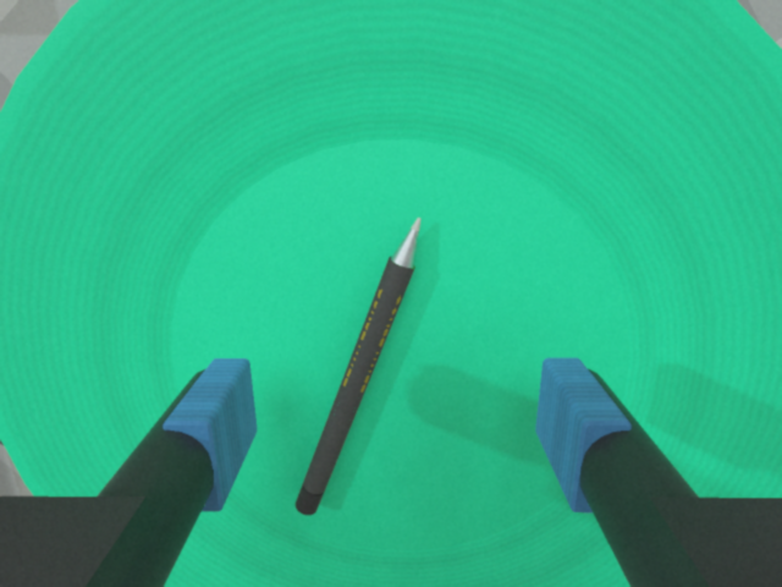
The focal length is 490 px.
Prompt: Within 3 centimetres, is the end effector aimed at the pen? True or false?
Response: True

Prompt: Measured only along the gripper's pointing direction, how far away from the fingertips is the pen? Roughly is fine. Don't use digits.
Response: Three centimetres

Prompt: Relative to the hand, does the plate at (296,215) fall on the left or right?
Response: Left

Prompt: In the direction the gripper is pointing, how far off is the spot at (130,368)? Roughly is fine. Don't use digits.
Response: Three centimetres

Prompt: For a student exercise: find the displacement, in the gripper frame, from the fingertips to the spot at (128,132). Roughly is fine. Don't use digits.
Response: Left seven centimetres, up six centimetres, forward three centimetres

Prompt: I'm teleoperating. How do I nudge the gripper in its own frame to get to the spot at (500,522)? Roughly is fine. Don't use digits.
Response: Right four centimetres, down seven centimetres, forward three centimetres

